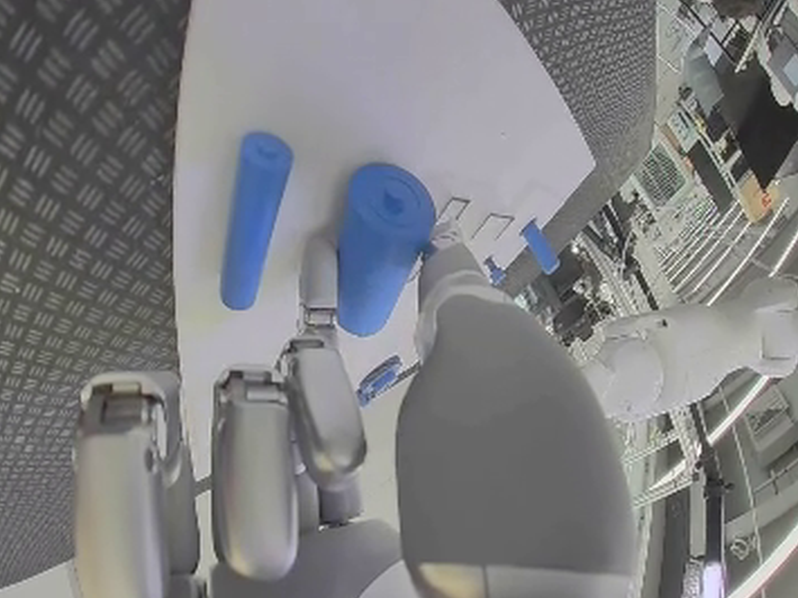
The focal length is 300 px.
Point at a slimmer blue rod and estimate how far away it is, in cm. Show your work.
Pixel: (255, 216)
Opposite edges: (241, 308), (269, 133)
Span in the image = sqrt((269 - 241)**2 + (308 - 133)**2) = 177 px
Real span ~ 4.8 cm
Depth = focal length * real span / span in the image = 300 * 4.8 / 177 = 8.1 cm
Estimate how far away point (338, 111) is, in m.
0.085
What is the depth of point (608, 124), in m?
0.203
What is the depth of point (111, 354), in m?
0.102
